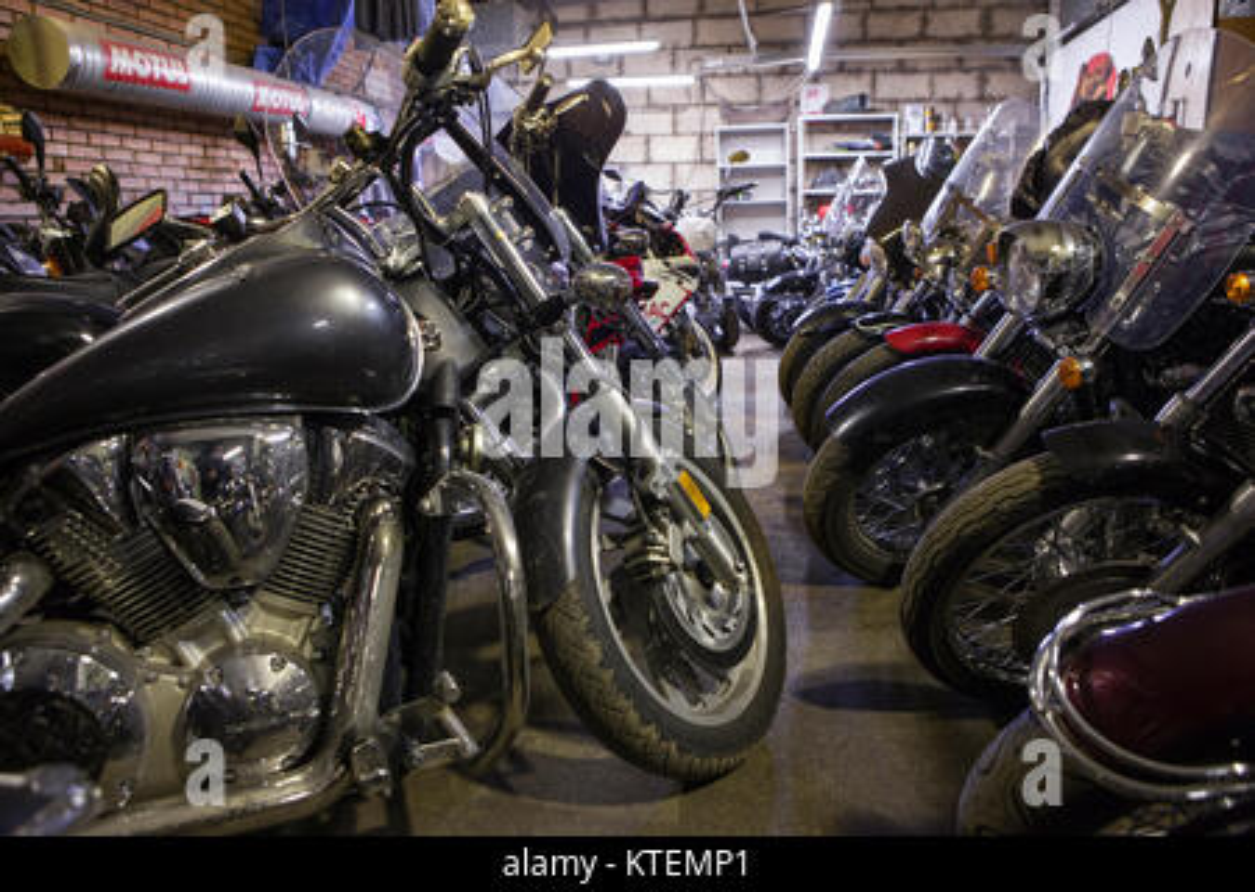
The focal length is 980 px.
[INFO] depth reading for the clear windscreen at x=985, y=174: 3.05 m
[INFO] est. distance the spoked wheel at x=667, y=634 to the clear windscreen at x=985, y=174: 2.04 m
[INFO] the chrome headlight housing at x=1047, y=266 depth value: 1.96 m
